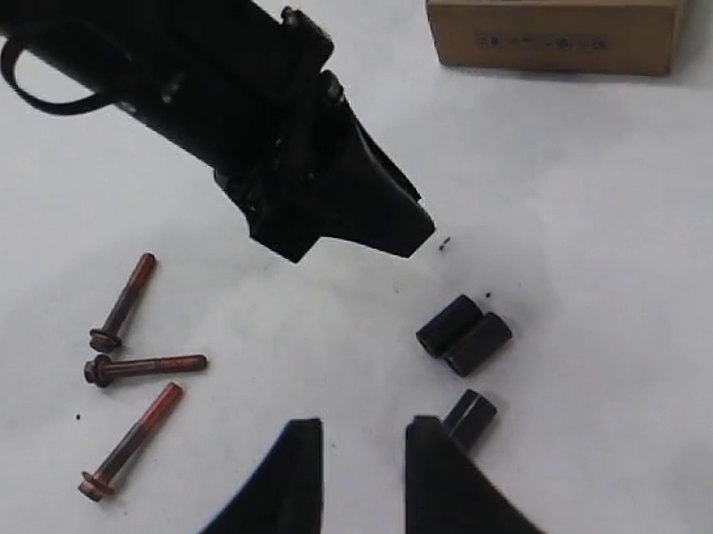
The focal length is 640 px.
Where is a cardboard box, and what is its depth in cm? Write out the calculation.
Pixel: (556, 32)
Edges: (433, 38), (677, 38)
Span in the image = 677 − 433 = 244 px
Physical span ≈ 14.9 cm
Depth = focal length × physical span / span in the image = 640 × 14.9 / 244 = 39.1 cm
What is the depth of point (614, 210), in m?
0.352
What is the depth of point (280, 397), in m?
0.355
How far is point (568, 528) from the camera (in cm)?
28.0
